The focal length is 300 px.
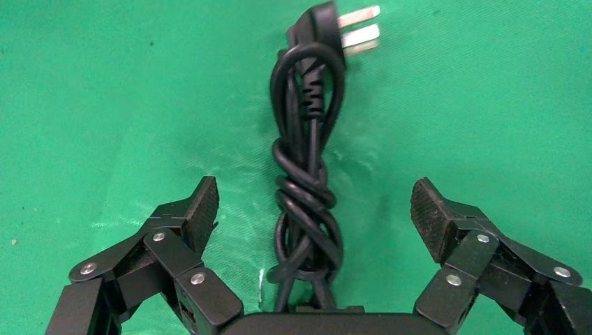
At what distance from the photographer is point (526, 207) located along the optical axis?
0.181 meters

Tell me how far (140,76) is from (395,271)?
0.651ft

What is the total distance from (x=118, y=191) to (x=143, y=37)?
0.098 m

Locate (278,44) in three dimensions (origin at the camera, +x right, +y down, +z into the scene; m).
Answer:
(-0.011, -0.076, 0.182)

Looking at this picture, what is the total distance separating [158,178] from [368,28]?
6.08 inches

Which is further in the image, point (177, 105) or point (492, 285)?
point (177, 105)

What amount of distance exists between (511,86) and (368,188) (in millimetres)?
103

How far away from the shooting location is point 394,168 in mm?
183

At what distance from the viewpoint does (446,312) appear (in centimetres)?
7.3

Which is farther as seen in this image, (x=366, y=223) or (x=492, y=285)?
(x=366, y=223)

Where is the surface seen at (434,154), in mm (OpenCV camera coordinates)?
(83, -10, 181)

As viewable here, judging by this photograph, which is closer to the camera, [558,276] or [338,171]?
[558,276]

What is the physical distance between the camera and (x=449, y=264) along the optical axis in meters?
0.089

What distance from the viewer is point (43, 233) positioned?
19.7 centimetres

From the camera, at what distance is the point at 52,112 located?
191mm

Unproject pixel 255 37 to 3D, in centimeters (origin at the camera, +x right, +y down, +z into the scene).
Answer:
(-2.5, -8.1, 18.3)

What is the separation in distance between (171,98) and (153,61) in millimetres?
25

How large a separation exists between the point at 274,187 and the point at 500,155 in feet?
0.449

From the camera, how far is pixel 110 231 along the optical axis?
0.195m

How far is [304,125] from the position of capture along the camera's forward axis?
6.14 inches

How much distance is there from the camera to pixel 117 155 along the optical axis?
0.627ft
